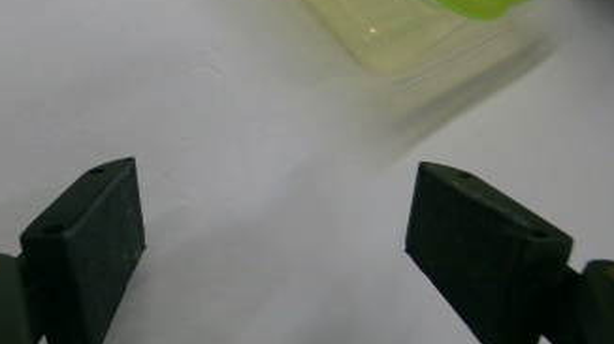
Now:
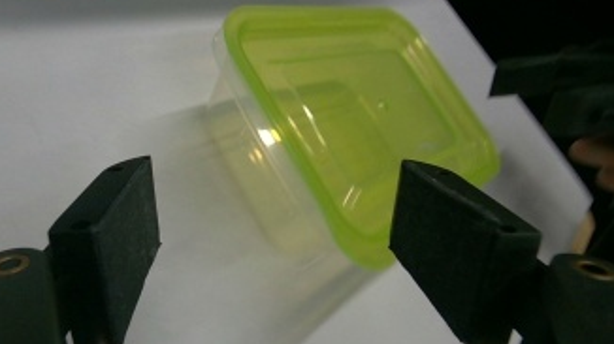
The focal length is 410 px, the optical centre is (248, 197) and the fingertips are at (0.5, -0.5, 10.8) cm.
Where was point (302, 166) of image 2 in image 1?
out of view
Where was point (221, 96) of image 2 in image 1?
out of view
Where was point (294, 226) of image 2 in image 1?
[397, 45]
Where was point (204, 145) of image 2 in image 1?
out of view
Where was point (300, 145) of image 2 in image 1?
out of view
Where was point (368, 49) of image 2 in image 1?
out of view
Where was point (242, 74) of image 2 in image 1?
out of view
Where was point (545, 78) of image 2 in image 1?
out of view
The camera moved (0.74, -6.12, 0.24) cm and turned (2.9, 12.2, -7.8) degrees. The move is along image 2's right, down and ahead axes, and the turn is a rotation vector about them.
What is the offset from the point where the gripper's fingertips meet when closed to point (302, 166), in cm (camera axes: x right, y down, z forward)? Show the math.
Match in image 1: out of view, so can't triangulate
Depth ≈ 14.4 cm
Right of the camera = (x − centre x) × depth / focal length = (302 − 248) × 14.4 / 410 = 1.9 cm
Down from the camera = (y − centre y) × depth / focal length = (166 − 197) × 14.4 / 410 = -1.1 cm
From the fingertips = (right, down, depth) − fingertips = (1.9, -1.1, 14.4) − (0.5, -0.5, 10.8) = (1.4, -0.6, 3.6) cm
Between the fingers? no
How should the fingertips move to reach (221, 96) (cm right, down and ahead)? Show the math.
Match in image 1: out of view, so can't triangulate
Depth ≈ 20.8 cm
Right of the camera = (x − centre x) × depth / focal length = (221 − 248) × 20.8 / 410 = -1.4 cm
Down from the camera = (y − centre y) × depth / focal length = (96 − 197) × 20.8 / 410 = -5.1 cm
From the fingertips = (right, down, depth) − fingertips = (-1.4, -5.1, 20.8) − (0.5, -0.5, 10.8) = (-1.9, -4.6, 10.0) cm
Between the fingers? no
